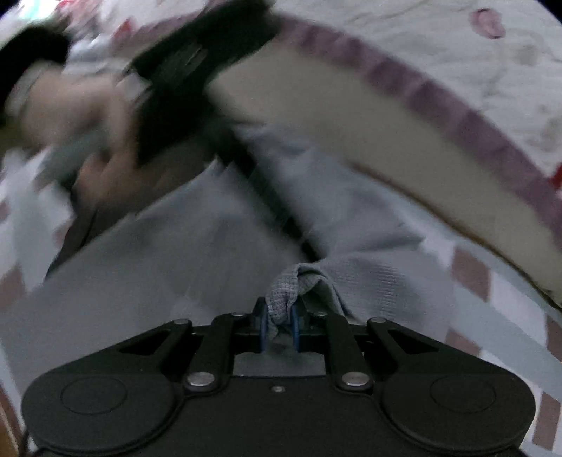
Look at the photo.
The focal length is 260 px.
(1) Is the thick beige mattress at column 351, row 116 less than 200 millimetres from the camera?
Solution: nope
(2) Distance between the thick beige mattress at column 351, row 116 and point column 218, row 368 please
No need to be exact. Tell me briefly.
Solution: Somewhere around 357 millimetres.
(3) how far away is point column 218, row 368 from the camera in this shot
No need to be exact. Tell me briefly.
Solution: About 61 millimetres.
